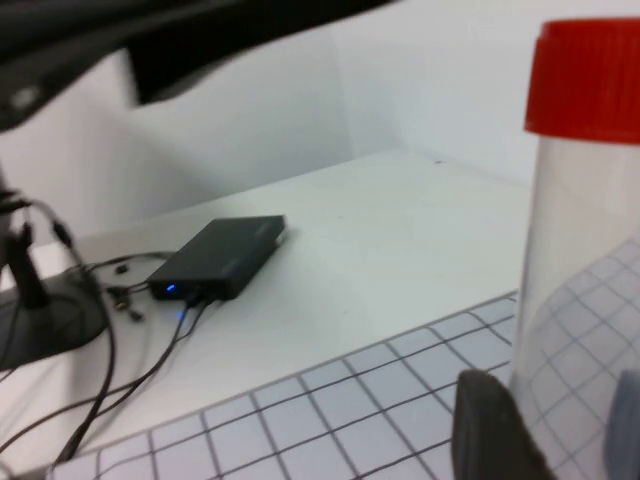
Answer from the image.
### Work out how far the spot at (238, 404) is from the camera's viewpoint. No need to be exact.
It's 18 in away.

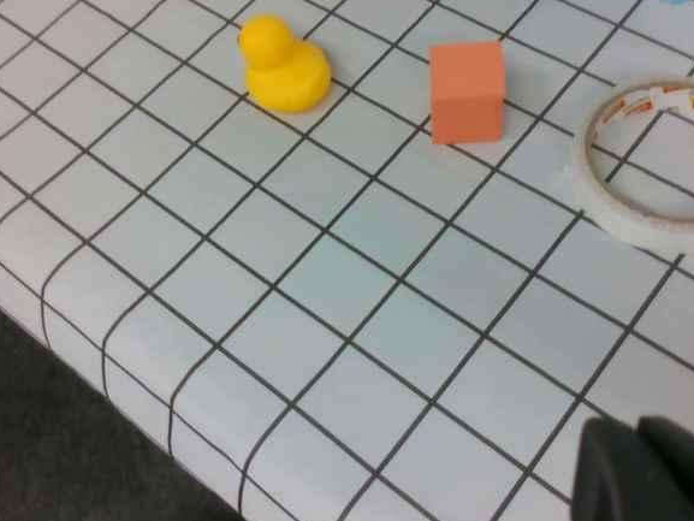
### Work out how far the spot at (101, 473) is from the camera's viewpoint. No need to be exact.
It's 45 in away.

